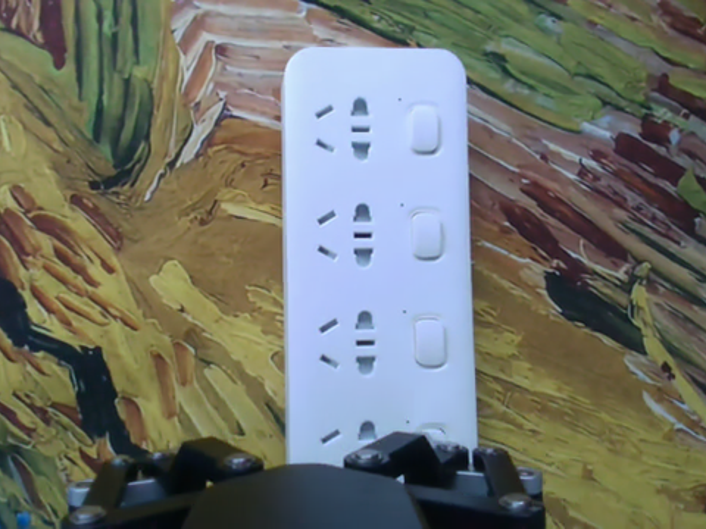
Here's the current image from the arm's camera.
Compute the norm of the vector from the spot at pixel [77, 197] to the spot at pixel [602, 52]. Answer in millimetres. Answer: 238
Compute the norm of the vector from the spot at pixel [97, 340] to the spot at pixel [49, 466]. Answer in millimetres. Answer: 54
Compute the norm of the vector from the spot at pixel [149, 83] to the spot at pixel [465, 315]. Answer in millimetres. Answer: 162
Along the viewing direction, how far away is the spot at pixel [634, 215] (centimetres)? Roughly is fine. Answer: 31
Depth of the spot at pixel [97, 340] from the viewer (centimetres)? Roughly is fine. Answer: 27
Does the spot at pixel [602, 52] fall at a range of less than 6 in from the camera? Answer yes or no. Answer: no
